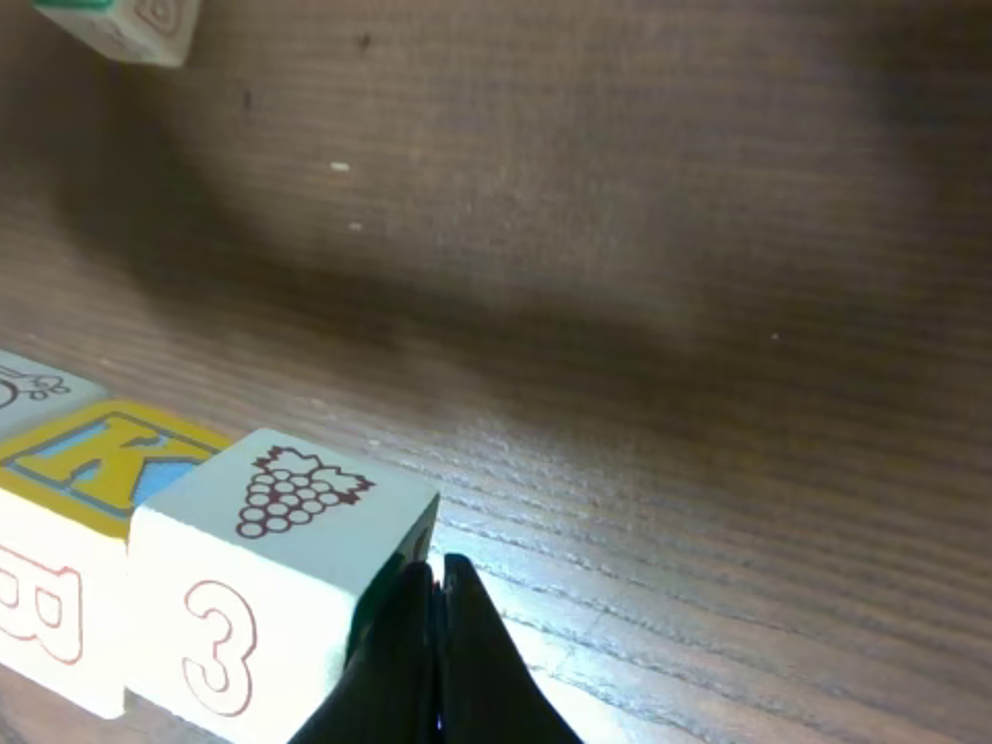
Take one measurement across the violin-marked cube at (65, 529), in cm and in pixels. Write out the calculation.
Actual span ≈ 4.3 cm
Endpoints: (11, 666), (116, 401)
Span in pixels = √((116 - 11)² + (666 - 401)²) = 285 px
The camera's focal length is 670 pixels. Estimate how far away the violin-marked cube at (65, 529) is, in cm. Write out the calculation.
Distance from the camera = focal length · actual span / span in pixels = 670 · 4.3 / 285 = 10.1 cm
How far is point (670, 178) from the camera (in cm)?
15.7
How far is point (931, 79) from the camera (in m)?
0.142
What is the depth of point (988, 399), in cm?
13.6
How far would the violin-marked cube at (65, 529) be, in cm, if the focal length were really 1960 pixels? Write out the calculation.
Distance from the camera = focal length · actual span / span in pixels = 1960 · 4.3 / 285 = 29.6 cm
